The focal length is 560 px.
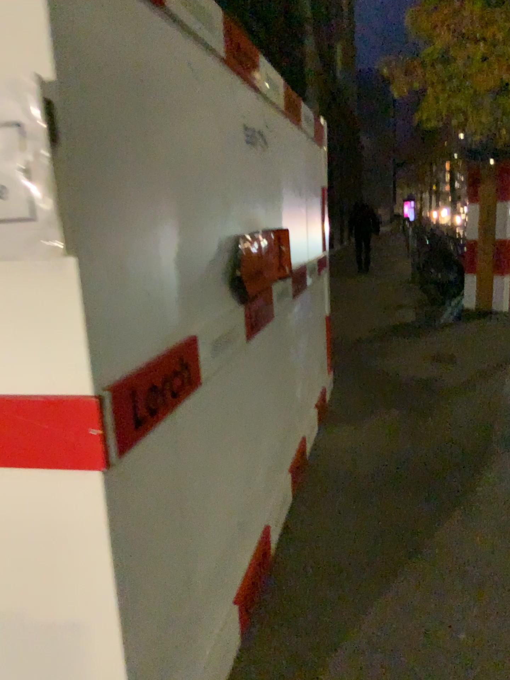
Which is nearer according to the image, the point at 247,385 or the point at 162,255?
the point at 162,255

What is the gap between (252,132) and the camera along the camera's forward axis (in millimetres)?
2326

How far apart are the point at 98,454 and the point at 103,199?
0.50 m

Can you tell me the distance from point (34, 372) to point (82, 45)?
0.62m

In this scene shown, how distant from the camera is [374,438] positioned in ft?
12.2

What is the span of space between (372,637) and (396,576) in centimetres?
40

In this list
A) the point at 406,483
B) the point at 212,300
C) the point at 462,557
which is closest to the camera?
the point at 212,300

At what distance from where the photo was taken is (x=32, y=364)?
3.64 feet

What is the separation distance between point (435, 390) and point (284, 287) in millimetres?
2002

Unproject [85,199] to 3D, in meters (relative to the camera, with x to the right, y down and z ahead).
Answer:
(-0.31, -0.25, 1.04)

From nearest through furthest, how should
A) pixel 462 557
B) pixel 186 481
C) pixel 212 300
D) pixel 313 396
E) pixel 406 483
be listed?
pixel 186 481 < pixel 212 300 < pixel 462 557 < pixel 406 483 < pixel 313 396

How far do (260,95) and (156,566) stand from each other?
76.1 inches

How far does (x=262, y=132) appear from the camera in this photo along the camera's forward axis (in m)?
2.46

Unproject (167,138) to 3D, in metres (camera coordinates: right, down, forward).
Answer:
(-0.22, -0.50, 1.45)

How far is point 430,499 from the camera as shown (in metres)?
2.86

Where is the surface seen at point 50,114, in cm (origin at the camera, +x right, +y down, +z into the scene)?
(-36, -39, 100)

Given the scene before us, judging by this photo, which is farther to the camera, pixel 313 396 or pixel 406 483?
pixel 313 396

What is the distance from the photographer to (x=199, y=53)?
169cm

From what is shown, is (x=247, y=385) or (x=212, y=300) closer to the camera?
(x=212, y=300)

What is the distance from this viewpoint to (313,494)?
2994 millimetres

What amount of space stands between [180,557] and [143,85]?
1.20 m

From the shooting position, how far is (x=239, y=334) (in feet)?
6.91

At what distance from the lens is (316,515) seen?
9.08 ft
